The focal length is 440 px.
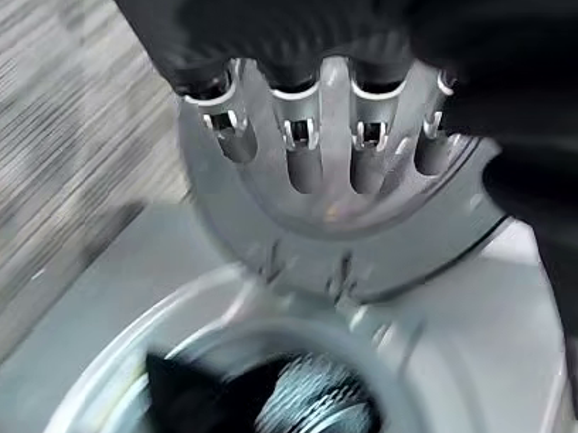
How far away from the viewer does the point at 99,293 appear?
0.563m

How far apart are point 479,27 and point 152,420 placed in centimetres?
49.4

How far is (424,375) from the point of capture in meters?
0.358

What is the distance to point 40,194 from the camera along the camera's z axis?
625mm

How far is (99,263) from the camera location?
59.9cm

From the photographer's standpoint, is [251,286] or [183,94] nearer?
[183,94]

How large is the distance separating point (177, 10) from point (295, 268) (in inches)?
14.10

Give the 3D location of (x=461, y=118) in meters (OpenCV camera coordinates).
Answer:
(0.027, -0.016, 0.068)

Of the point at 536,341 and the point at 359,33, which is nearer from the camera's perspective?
the point at 359,33

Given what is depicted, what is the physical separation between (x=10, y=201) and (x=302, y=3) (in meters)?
0.629

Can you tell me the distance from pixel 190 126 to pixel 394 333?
1.023 ft

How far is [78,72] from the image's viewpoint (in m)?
0.636

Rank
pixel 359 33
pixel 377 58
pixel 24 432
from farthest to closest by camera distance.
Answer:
pixel 24 432, pixel 377 58, pixel 359 33

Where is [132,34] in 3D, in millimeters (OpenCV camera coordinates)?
(-216, -256, 678)

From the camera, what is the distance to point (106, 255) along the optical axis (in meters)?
0.606

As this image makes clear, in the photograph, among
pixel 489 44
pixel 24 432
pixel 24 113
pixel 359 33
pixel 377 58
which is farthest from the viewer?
pixel 24 113

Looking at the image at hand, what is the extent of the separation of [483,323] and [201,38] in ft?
1.160

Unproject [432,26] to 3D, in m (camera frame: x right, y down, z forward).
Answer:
(0.020, -0.026, 0.059)

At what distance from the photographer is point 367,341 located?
0.399 meters

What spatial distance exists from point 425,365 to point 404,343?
2.8 cm

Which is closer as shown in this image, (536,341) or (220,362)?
(536,341)

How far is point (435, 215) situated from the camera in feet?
1.156

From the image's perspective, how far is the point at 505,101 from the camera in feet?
0.191
